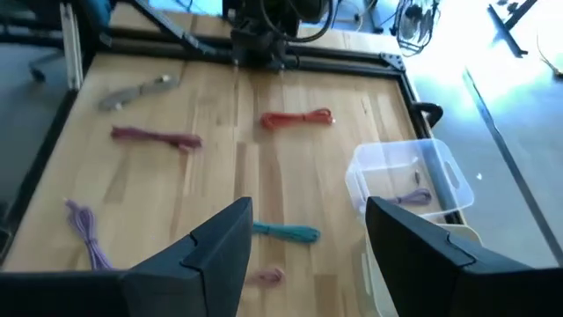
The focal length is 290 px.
**Question:** Estimate depth: pixel 483,26. Measure in centimetres. A rough figure will do. Digits only.
**Answer:** 271

**Question:** Is pixel 422,297 nearer to the point the photo was taken from than pixel 405,62? Return a boolean.
**Answer:** true

**Question:** Which of these two is further from the camera: pixel 515,176, pixel 451,270?
**Answer:** pixel 515,176

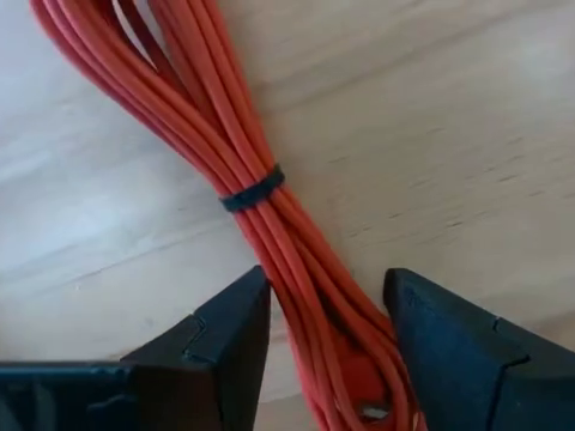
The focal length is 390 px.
**Question:** Estimate depth: pixel 409,365. Measure in centimetres. A rough figure will do. Digits only.
**Answer:** 9

**Question:** Which of these two is further from the camera: pixel 368,280, pixel 440,401?
**Answer:** pixel 368,280

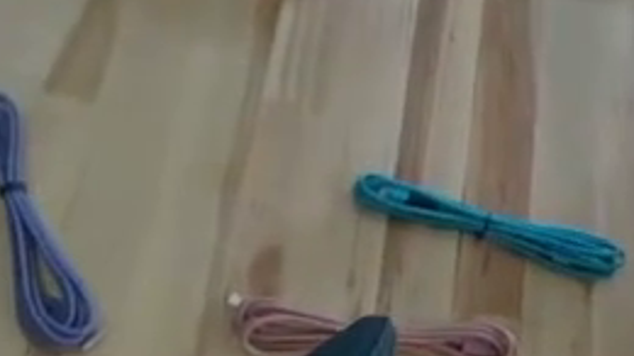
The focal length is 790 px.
**Question:** Estimate depth: pixel 437,291. Measure in centimetres. A rough figure will do. Digits only.
**Answer:** 47

